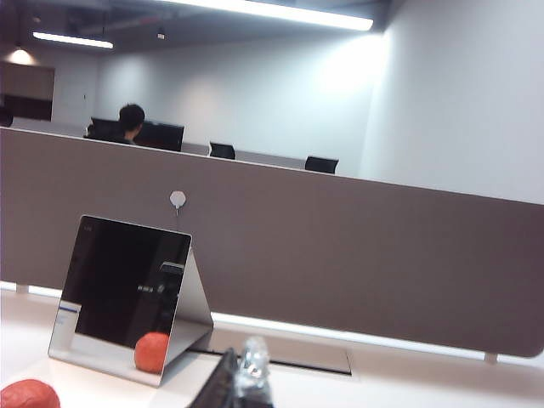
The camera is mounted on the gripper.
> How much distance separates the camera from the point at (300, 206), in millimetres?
778 millimetres
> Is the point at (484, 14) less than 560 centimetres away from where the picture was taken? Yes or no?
Yes
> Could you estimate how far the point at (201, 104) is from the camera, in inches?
171.0 inches
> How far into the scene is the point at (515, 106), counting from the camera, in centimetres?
201.7 centimetres
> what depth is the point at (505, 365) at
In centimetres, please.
81.3 centimetres
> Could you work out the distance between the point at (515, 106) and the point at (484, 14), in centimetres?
84.1 centimetres
